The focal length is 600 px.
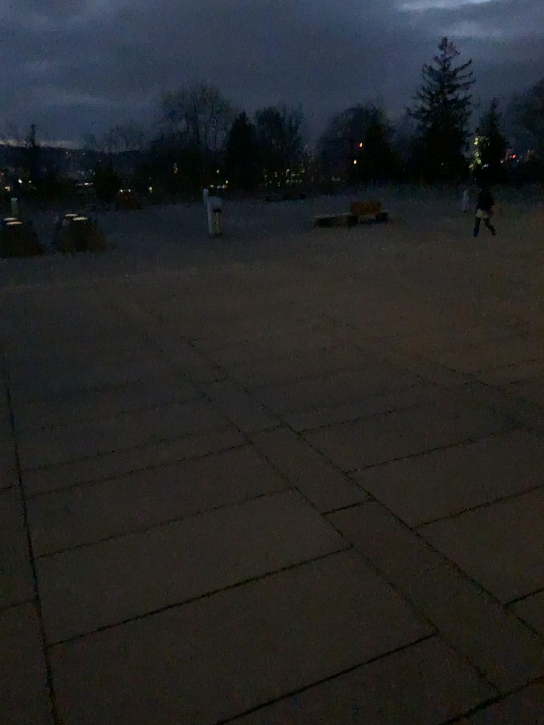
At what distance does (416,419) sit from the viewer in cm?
494

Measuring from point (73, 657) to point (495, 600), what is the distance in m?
2.02

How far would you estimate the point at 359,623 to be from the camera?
2865 mm

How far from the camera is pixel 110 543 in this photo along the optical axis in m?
3.50

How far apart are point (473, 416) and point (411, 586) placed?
2.17 metres

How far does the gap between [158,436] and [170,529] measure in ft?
4.46

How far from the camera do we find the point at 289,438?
4.77 meters

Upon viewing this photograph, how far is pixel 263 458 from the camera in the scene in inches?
177

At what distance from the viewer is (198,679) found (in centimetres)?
260

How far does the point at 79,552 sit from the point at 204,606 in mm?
875

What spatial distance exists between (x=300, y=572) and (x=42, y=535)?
5.14ft

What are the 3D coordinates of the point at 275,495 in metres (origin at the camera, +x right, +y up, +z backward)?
(0.03, -0.93, -3.99)

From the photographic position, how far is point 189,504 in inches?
154

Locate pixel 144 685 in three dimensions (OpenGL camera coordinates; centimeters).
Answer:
(-54, -141, -257)

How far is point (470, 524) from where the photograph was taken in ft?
11.8

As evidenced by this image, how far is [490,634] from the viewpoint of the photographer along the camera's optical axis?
277 cm

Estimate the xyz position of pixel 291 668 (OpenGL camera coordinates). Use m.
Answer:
(0.09, -1.37, -2.63)
